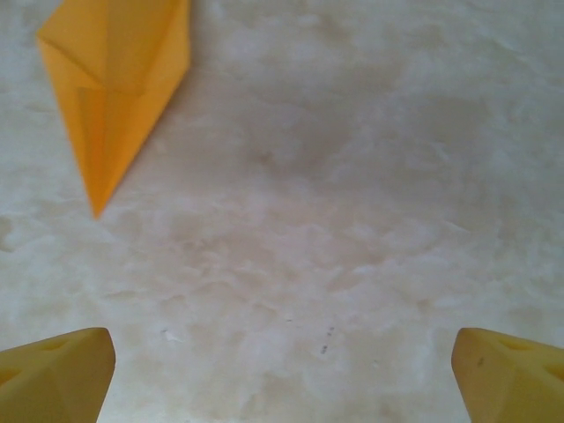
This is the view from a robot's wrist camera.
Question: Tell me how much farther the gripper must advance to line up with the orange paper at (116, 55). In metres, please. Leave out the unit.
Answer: 0.223

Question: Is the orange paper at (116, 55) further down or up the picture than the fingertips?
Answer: up

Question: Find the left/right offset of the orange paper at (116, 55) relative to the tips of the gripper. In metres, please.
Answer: left: 0.127

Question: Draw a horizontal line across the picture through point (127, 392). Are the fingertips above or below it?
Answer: above

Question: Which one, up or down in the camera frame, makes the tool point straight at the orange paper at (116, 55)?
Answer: up

